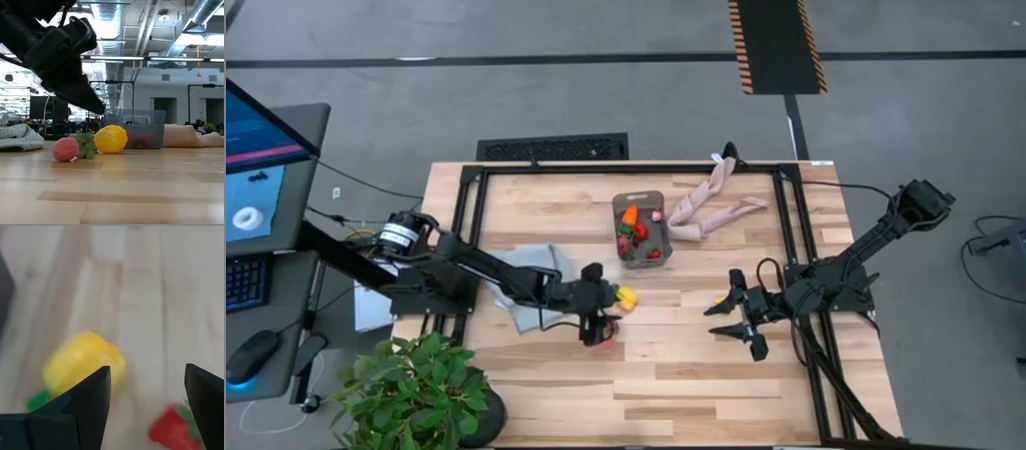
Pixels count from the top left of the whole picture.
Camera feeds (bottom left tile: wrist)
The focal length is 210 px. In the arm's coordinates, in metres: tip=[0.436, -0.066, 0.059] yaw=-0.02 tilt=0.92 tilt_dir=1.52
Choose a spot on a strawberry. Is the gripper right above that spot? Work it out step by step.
Strawberry: pixel (173, 426)
Going straight down, the gripper lands at: (138, 403)
Offset right in the picture ≈ 0.019 m
Offset up in the picture ≈ -0.021 m
Picture right, in the arm's axes = (cos(yaw), sin(yaw)) = (cos(-0.02), sin(-0.02)) = (1.000, -0.020)
Picture up, in the arm's axes = (-sin(yaw), cos(yaw)) = (0.020, 1.000)
Move = offset right × picture right + offset up × picture up = 0.019 × (1.000, -0.020) + (-0.021) × (0.020, 1.000) = (0.019, -0.021) m
Target = tip + move = (0.436, -0.066) + (0.019, -0.021) = (0.455, -0.087) m
Length of the move = √(0.019² + (-0.021)²) = 0.028 m
Lined up (within 0.02 m)? 0.028 ≥ 0.02, so no
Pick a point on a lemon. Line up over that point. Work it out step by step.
Lemon: pixel (85, 363)
Going straight down, the gripper lands at: (138, 403)
Offset right in the picture ≈ -0.037 m
Offset up in the picture ≈ 0.013 m
Picture right, in the arm's axes = (cos(yaw), sin(yaw)) = (cos(-0.02), sin(-0.02)) = (1.000, -0.020)
Picture up, in the arm's axes = (-sin(yaw), cos(yaw)) = (0.020, 1.000)
Move = offset right × picture right + offset up × picture up = -0.037 × (1.000, -0.020) + 0.013 × (0.020, 1.000) = (-0.037, 0.014) m
Target = tip + move = (0.436, -0.066) + (-0.037, 0.014) = (0.399, -0.052) m
Length of the move = √((-0.037)² + 0.014²) = 0.040 m
Lined up to begin with (within 0.02 m)? 0.040 ≥ 0.02, so no
